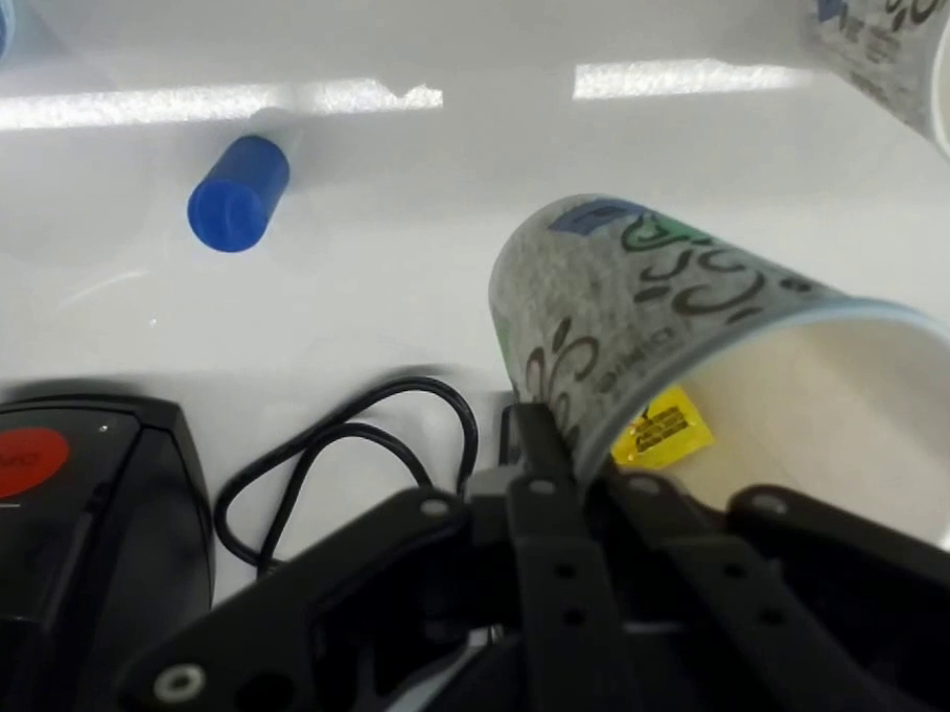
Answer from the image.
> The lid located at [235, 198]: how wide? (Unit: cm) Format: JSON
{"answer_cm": 2.6}
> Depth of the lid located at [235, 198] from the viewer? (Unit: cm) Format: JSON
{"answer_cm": 28.0}
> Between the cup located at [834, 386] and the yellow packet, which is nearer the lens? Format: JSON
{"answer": "cup"}
